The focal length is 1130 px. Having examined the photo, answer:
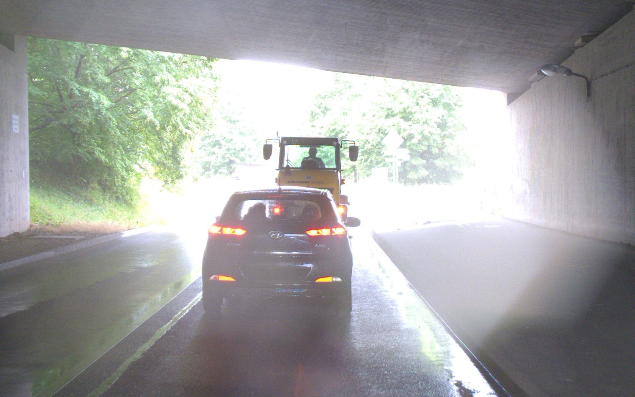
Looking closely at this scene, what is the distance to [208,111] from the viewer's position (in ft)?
136

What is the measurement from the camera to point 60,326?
11.8 metres

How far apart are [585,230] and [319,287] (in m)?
17.3

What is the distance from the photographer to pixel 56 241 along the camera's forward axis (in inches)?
1024

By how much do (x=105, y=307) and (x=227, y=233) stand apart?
7.44ft

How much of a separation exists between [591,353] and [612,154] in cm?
1662

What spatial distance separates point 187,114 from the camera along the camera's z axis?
37417 millimetres

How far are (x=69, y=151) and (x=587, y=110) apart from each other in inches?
823

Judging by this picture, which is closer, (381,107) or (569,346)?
(569,346)

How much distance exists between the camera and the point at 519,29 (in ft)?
88.4

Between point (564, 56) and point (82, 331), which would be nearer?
point (82, 331)

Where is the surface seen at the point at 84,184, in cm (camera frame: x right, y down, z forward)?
(-809, -34, 3965)

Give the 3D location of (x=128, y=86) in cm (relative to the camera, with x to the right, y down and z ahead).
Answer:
(-668, -385, 4052)

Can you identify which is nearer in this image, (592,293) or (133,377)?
(133,377)

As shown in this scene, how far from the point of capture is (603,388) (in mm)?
7918

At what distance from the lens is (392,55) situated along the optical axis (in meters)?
30.9

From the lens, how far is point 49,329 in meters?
11.8

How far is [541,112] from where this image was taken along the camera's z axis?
33531mm

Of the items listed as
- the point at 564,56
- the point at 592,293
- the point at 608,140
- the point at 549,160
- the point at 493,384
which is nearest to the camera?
the point at 493,384

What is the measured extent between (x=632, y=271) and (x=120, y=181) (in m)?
27.4

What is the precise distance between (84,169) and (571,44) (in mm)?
18805

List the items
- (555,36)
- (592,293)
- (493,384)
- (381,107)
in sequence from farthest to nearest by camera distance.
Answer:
(381,107) > (555,36) > (592,293) > (493,384)

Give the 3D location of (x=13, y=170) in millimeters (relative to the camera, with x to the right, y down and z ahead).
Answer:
(-7340, -577, 27537)
